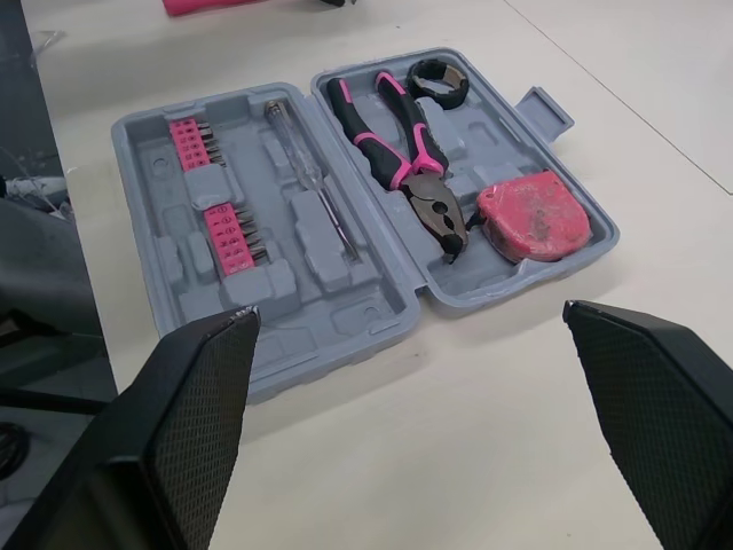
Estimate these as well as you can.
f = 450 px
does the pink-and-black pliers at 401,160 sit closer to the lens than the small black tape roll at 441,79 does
yes

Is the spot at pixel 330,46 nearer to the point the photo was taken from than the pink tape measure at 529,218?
no

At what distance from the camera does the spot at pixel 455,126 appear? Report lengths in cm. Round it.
31 cm

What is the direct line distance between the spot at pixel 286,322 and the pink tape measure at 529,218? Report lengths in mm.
146 mm

